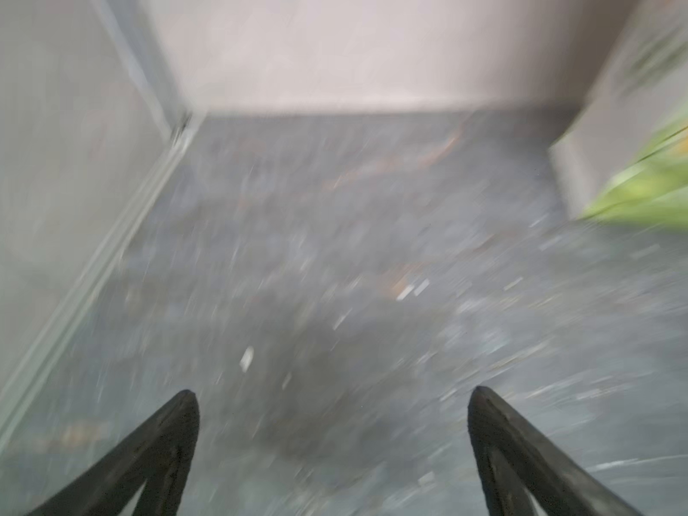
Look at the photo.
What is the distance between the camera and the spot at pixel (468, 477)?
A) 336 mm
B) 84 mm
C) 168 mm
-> C
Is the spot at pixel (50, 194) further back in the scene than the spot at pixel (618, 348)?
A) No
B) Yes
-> B
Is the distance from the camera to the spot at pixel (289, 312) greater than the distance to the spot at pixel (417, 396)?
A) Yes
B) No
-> A
